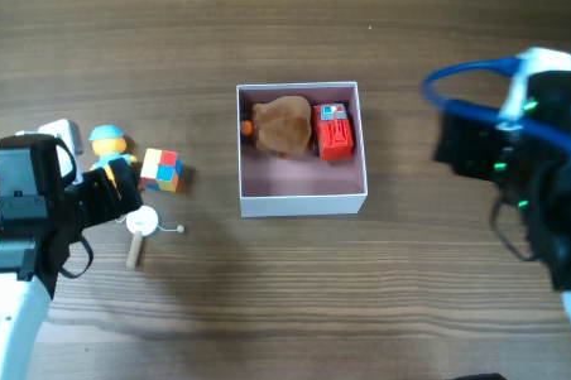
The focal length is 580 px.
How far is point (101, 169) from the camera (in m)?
0.686
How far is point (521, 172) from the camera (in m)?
0.494
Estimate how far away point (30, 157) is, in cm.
55.8
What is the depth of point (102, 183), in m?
0.685
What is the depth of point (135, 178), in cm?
76.6
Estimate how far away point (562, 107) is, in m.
0.429
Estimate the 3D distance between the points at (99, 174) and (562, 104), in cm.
48.7
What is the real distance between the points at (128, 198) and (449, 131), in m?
0.380
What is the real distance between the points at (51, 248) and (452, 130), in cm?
40.5
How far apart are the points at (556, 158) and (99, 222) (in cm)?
49.8
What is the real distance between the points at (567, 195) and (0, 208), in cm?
50.9
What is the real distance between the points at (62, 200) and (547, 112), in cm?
48.4
